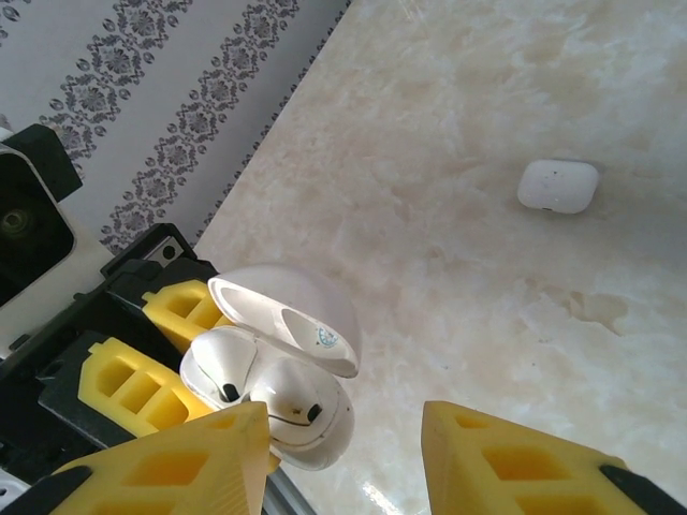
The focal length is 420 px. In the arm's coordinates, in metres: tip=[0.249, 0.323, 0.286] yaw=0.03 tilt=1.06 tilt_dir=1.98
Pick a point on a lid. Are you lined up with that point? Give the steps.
Lid: at (284, 303)
Spot straight below the gripper: (351, 422)
Gap right in the image ≈ -0.007 m
Gap up in the image ≈ 0.025 m
Image right, in the arm's axes = (cos(yaw), sin(yaw)) = (cos(0.03), sin(0.03)) = (1.000, 0.030)
Image up, in the arm's axes = (-sin(yaw), cos(yaw)) = (-0.030, 1.000)
Move = gap right × image right + gap up × image up = -0.007 × (1.000, 0.030) + 0.025 × (-0.030, 1.000) = (-0.008, 0.025) m
Target = tip + move = (0.249, 0.323) + (-0.008, 0.025) = (0.241, 0.348) m
Length of the move = √((-0.008)² + 0.025²) = 0.026 m
Lined up (within 0.02 m)? 0.026 ≥ 0.02, so no
